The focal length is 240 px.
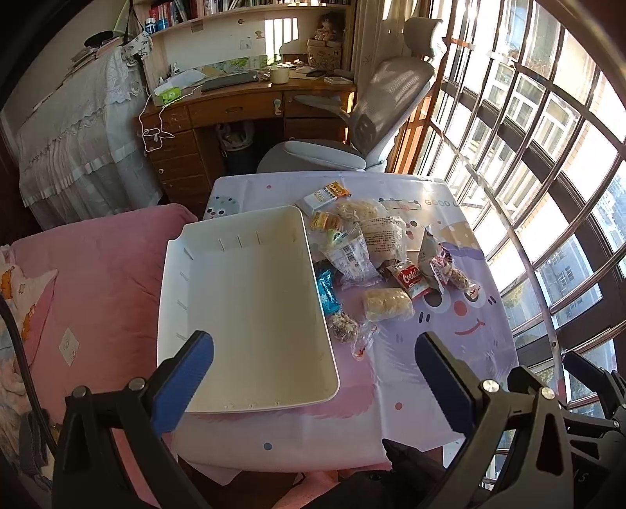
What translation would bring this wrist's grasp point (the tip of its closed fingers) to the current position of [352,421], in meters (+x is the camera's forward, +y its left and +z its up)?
(0.186, -0.064, -0.206)

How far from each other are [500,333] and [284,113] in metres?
1.21

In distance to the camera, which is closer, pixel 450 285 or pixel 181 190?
pixel 450 285

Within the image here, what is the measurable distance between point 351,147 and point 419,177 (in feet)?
1.73

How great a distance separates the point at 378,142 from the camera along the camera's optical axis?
0.65m

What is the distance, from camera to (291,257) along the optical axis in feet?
1.53

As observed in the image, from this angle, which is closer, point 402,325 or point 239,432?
point 239,432

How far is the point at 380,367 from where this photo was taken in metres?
0.36

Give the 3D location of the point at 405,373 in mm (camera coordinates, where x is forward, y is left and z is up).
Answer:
(356, -157, -180)

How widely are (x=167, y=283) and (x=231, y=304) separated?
4.90 inches

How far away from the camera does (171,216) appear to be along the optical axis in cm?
71.2

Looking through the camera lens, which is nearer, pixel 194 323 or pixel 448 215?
pixel 194 323

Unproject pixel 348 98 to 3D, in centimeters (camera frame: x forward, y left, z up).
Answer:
(94.5, -17.5, 80.5)

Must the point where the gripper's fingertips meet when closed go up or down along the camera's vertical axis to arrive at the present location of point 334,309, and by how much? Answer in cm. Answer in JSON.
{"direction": "down", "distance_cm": 3.5}

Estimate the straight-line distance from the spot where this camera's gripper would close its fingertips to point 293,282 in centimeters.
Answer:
31.2

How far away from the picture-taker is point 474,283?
446 millimetres

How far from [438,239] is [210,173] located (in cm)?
135.0

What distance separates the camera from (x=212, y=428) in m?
0.30

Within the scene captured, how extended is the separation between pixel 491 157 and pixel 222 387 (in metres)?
0.85

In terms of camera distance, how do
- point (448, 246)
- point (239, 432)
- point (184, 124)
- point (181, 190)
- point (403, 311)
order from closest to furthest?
point (239, 432) < point (403, 311) < point (448, 246) < point (184, 124) < point (181, 190)

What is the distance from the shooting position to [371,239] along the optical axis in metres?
0.44

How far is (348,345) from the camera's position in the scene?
1.249ft

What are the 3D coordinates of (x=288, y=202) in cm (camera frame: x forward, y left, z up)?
(55.3, 5.4, 15.0)

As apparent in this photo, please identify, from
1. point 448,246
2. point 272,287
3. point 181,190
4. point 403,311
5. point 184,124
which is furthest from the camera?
point 181,190

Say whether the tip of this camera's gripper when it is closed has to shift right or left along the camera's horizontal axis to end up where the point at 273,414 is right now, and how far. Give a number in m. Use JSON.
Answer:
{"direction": "left", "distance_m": 0.059}

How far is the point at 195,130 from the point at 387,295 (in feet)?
4.09

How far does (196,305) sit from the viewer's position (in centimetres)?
40.9
